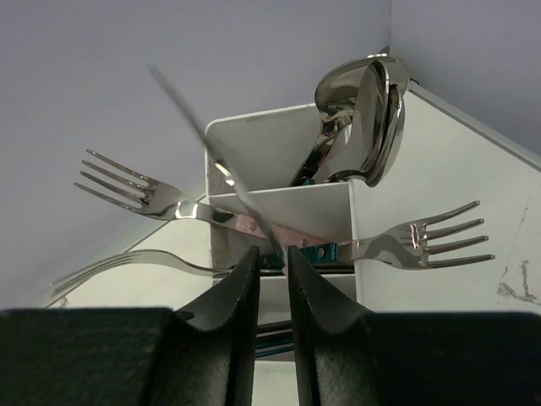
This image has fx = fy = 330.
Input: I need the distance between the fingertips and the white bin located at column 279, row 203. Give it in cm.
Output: 7.5 cm
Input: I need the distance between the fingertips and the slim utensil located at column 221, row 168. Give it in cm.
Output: 11.0 cm
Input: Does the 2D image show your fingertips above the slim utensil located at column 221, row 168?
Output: no
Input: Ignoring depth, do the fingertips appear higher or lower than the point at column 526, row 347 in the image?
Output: higher
